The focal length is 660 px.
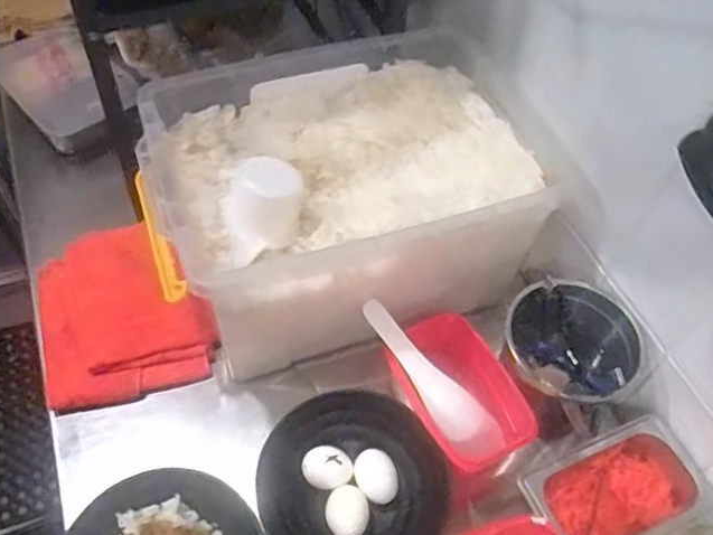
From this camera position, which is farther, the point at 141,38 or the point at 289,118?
the point at 141,38

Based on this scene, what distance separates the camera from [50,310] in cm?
80.1

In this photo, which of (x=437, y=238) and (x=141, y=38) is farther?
(x=141, y=38)

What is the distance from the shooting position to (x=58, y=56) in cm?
101.7

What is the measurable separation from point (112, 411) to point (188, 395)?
8.4cm

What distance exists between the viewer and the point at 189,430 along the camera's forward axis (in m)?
0.731

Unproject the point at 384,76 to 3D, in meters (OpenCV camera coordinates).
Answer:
(0.033, -0.230, 0.797)

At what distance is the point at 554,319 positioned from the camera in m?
0.721

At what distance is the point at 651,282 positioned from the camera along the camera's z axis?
67.5 centimetres

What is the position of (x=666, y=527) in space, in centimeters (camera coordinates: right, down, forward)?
(29.2, 24.5, 63.1)

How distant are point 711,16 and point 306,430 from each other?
0.513 m

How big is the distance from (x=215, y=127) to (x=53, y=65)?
437 millimetres

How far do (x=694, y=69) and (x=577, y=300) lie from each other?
249 mm

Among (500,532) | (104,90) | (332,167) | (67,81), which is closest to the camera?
(500,532)

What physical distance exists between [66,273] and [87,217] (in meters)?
0.150

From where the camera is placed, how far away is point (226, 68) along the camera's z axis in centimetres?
74.2

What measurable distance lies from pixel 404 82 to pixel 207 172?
26.6 centimetres

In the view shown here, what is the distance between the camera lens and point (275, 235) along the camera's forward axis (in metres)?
0.686

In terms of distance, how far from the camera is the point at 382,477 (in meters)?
0.662

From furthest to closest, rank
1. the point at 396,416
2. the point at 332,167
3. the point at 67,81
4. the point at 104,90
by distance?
the point at 67,81 > the point at 104,90 > the point at 332,167 > the point at 396,416

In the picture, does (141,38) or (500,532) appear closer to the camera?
(500,532)

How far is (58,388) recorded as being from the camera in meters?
0.732

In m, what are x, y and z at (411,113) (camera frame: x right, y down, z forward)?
(0.065, -0.184, 0.793)
